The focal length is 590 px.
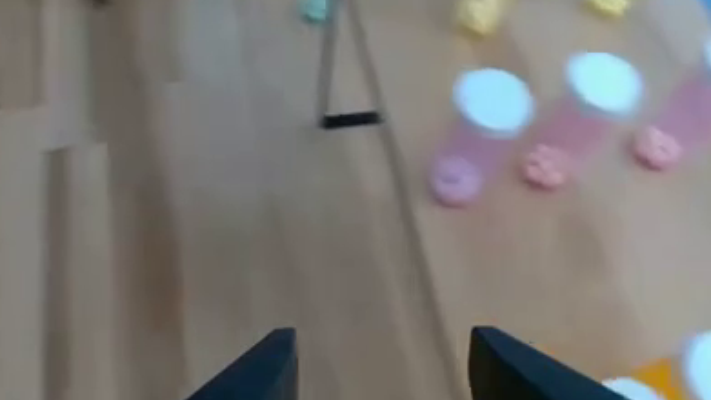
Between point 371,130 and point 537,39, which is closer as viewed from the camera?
point 537,39

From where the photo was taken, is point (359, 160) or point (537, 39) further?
point (359, 160)

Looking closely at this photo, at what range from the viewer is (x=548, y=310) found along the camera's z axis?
240mm

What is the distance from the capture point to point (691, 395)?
0.554ft

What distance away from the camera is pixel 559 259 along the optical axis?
25.3 centimetres

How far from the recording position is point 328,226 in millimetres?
411

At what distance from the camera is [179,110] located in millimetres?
444

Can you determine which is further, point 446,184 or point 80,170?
point 80,170

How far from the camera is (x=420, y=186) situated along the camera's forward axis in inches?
10.32

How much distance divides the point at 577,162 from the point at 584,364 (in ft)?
0.292

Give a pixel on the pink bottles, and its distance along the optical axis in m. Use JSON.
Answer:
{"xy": [590, 95], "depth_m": 0.216}

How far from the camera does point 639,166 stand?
0.280 meters

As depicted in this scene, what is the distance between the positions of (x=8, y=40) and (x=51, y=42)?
33 mm

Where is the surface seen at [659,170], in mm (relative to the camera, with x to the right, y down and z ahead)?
(142, -14, 281)

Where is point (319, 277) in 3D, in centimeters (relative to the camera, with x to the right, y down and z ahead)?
(-2.4, 5.2, 39.2)

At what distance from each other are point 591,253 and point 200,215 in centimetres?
25.7

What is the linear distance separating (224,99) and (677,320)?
0.338 m

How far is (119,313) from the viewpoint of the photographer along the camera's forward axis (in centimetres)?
36.5
